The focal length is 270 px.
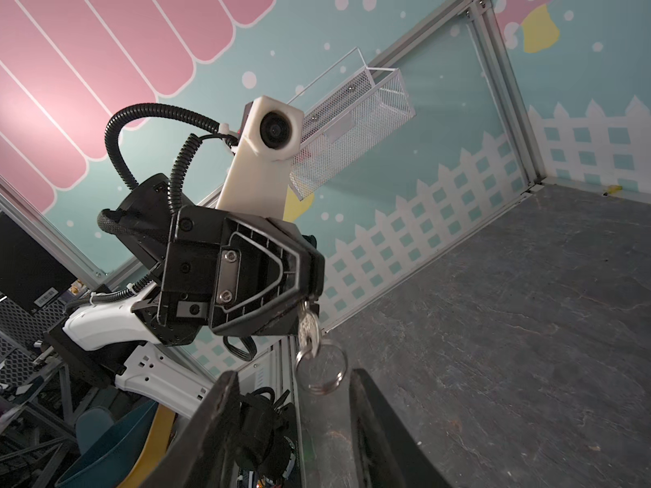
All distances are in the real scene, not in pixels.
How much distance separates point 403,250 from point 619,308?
393mm

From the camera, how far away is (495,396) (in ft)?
1.385

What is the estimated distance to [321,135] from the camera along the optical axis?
459mm

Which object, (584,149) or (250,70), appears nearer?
(250,70)

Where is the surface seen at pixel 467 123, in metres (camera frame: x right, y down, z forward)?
(0.327, -0.265, 0.671)

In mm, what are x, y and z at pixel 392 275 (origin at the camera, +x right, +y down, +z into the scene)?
(177, 79, 782)

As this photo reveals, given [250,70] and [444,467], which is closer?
[444,467]

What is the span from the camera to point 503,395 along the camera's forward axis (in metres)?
0.419

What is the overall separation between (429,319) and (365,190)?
0.303 metres

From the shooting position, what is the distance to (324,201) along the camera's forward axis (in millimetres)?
673

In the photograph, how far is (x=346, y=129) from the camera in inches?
18.30

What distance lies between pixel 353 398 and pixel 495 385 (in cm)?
43.7

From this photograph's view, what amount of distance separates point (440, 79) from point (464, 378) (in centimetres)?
56.2

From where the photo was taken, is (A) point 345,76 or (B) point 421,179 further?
(B) point 421,179

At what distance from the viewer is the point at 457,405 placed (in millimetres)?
439

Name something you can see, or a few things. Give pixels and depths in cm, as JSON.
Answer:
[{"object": "key", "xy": [308, 332], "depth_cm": 11.8}]

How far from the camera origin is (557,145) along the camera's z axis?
25.28 inches

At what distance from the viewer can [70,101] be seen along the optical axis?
50.2cm
